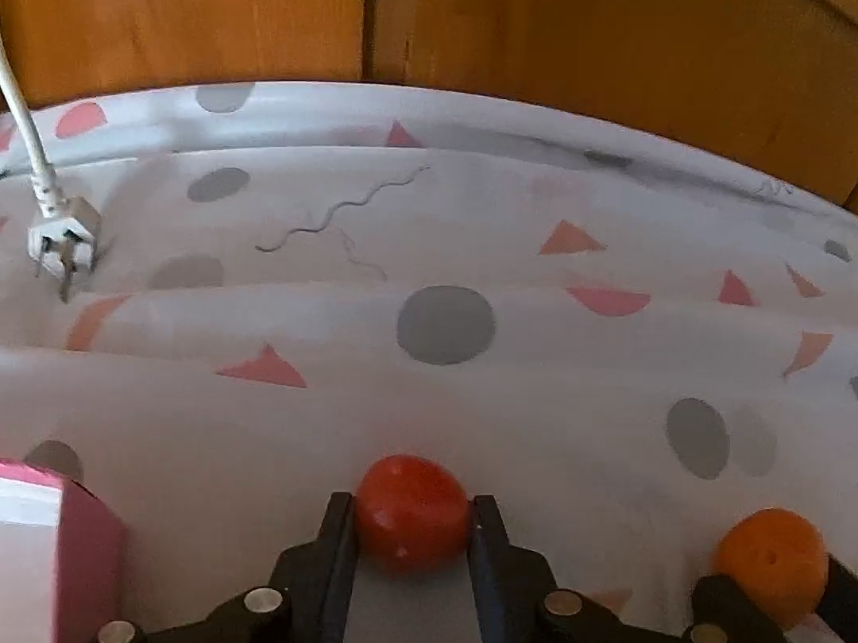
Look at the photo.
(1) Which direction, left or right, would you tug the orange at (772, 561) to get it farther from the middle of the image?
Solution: right
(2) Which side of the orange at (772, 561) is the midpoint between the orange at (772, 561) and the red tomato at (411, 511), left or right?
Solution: left
